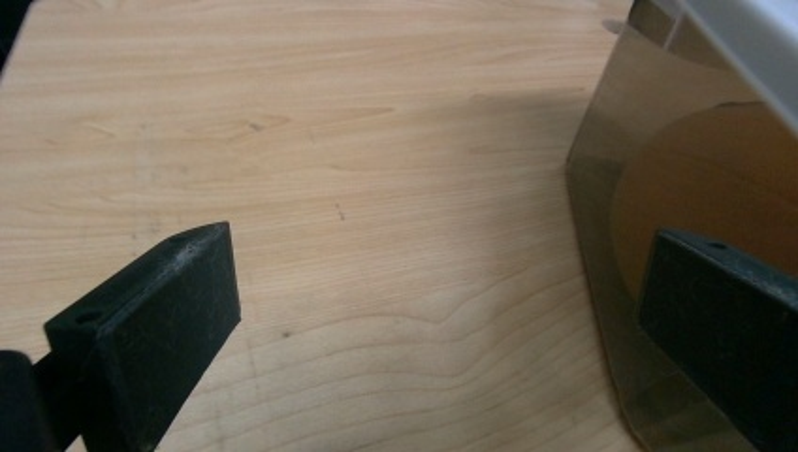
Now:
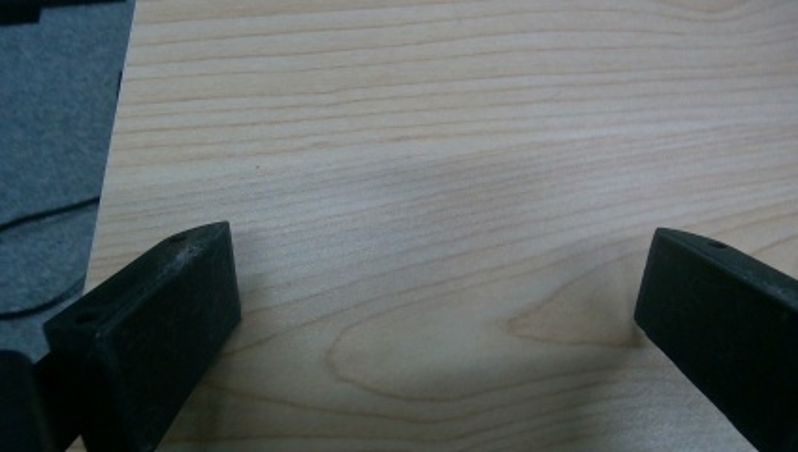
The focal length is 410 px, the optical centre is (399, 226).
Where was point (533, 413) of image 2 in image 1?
out of view
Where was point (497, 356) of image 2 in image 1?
out of view
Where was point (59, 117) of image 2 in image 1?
out of view
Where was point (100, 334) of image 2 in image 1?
on the gripper
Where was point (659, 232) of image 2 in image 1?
on the gripper
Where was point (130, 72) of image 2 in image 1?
out of view
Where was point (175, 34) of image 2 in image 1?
out of view
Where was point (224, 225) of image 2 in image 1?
on the gripper
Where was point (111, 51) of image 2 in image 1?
out of view
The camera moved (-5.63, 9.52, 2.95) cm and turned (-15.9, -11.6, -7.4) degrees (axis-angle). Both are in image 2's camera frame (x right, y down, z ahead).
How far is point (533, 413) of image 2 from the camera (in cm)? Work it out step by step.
Same point in image 1: out of view, so can't triangulate
Depth: about 9.0 cm
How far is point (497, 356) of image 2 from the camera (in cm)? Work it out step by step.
Same point in image 1: out of view, so can't triangulate
Depth: about 9.5 cm
